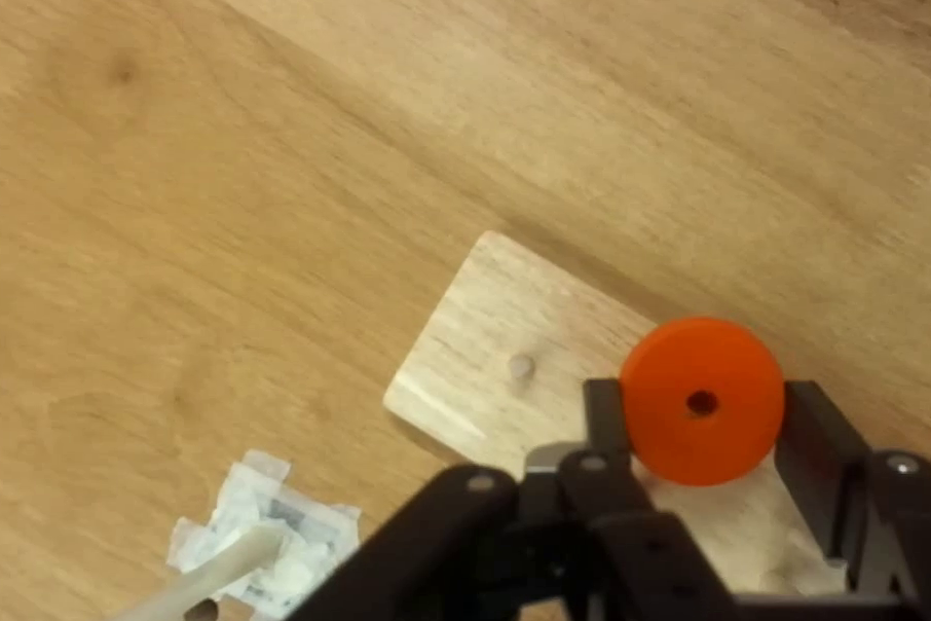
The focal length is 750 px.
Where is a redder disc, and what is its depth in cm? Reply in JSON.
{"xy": [699, 373], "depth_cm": 16.4}
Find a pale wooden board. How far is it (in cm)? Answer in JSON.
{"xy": [516, 309], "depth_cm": 19.3}
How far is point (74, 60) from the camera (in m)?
0.214
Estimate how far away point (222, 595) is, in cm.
19.9
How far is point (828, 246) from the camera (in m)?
0.205
